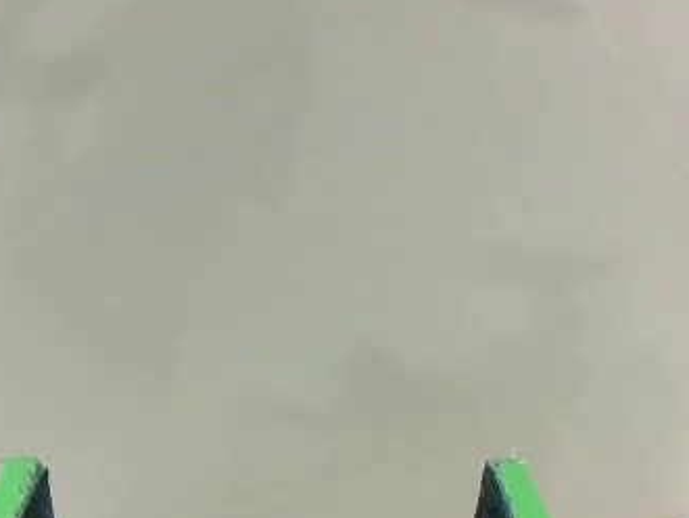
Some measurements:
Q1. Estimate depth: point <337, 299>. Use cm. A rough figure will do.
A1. It's 43 cm away.

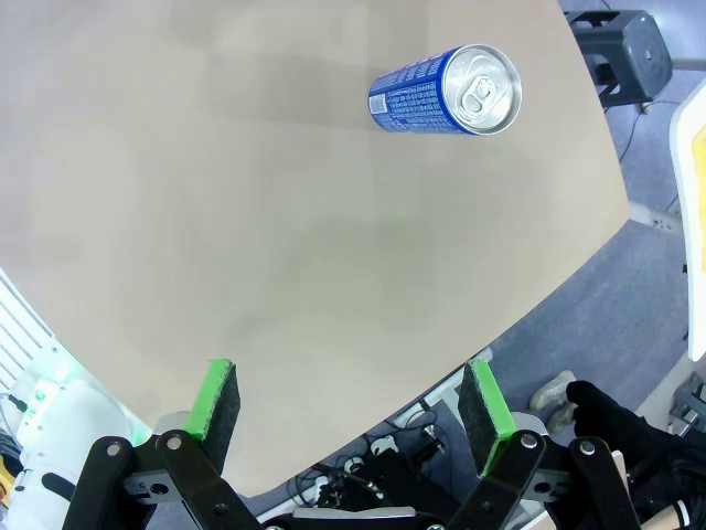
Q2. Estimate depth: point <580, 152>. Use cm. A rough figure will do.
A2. It's 38 cm away.

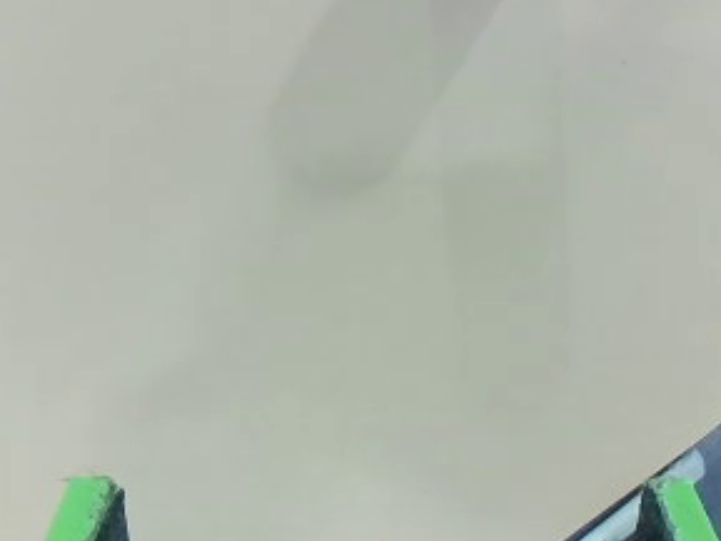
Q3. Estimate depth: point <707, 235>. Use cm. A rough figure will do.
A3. It's 38 cm away.

